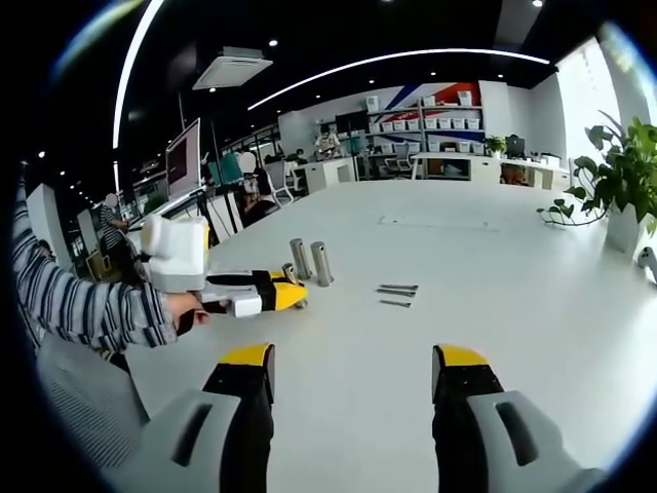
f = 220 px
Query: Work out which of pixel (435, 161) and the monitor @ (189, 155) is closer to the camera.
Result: the monitor @ (189, 155)
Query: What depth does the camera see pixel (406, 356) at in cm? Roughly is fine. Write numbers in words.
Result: nineteen centimetres
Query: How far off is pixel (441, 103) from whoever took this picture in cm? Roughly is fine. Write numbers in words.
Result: three hundred eighty-seven centimetres
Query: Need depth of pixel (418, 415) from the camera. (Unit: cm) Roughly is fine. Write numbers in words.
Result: thirteen centimetres
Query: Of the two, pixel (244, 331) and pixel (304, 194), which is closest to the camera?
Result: pixel (244, 331)
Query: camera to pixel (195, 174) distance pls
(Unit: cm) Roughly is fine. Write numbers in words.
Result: fifty-seven centimetres
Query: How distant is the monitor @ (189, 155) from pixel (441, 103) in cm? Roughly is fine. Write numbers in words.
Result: five hundred forty-two centimetres
